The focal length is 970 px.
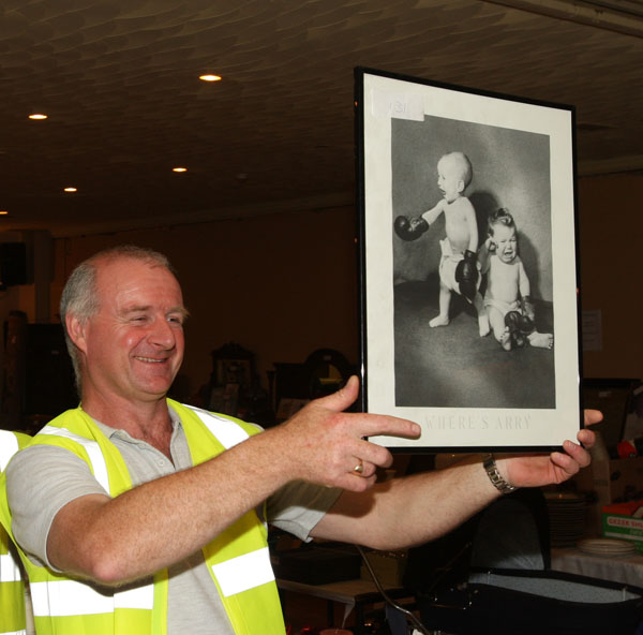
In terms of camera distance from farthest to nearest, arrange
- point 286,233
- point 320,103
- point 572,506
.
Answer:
point 286,233 → point 320,103 → point 572,506

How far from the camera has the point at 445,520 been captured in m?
1.84

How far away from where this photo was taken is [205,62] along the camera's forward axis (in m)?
5.14

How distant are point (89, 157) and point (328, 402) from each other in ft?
22.3

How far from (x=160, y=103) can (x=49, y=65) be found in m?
0.89

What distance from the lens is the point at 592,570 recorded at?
369 cm

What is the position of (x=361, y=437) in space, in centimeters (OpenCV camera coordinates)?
(6, 16, 133)

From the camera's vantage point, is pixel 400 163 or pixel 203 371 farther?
pixel 203 371

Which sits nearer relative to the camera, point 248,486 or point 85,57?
point 248,486

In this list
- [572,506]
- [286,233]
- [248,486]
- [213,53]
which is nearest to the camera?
[248,486]

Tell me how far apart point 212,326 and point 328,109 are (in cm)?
547

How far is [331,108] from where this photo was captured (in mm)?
6148

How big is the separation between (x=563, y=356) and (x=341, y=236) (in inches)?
328

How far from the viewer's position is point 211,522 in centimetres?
134

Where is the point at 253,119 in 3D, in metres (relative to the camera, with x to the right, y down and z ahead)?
(-0.45, -1.32, 6.44)

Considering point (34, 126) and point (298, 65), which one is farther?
point (34, 126)

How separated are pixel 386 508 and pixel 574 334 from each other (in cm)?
57

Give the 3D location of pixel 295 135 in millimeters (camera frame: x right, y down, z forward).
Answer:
(-189, -1305, 6934)

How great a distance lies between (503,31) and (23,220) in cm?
841

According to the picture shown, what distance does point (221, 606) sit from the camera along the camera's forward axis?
1736mm

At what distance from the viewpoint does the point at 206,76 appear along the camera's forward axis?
5.38 metres

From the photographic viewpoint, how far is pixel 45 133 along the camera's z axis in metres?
6.91

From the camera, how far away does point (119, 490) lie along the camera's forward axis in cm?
169
